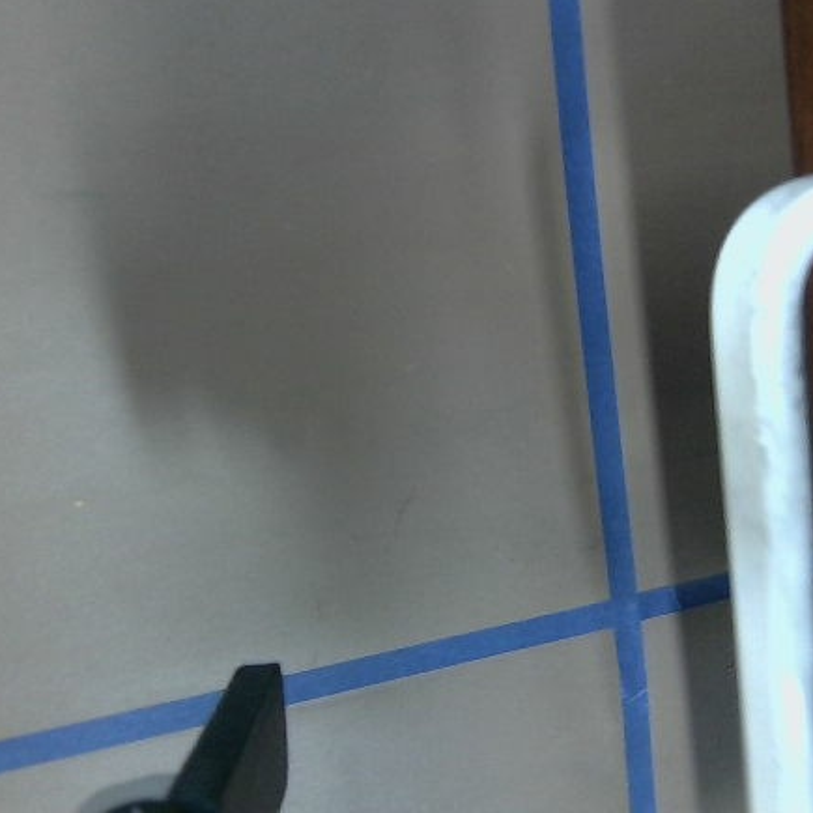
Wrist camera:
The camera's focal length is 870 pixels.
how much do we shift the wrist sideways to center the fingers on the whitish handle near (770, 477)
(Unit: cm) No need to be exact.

3 cm to the right

